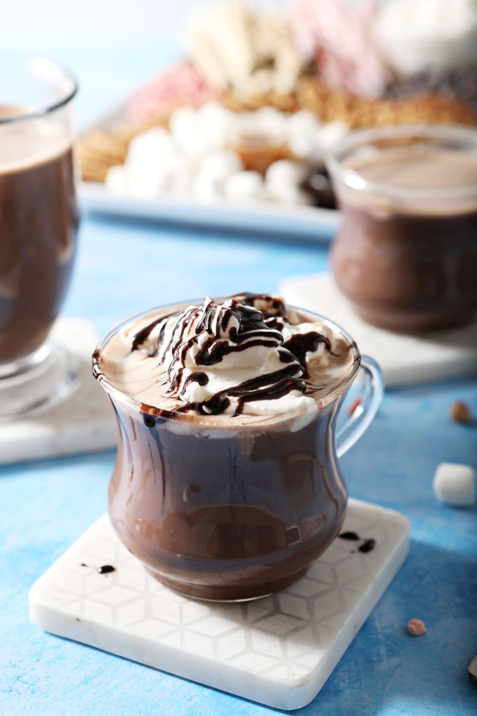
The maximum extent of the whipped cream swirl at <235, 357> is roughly 6.5 cm.
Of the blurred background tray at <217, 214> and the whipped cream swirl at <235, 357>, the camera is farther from the blurred background tray.
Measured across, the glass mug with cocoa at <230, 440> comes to 10.0 cm.
